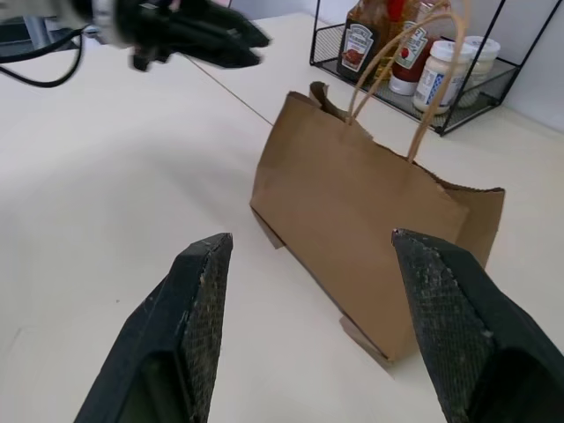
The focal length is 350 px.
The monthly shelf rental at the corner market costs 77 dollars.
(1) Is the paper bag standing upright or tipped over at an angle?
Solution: Tipped at an angle
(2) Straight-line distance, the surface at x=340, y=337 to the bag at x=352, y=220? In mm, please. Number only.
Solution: 96
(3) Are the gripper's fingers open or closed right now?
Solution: Open
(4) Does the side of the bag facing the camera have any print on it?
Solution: No, the side facing the camera is plain brown with no visible print.
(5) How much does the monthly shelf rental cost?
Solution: 77 dollars
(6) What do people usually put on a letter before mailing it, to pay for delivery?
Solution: A postage stamp
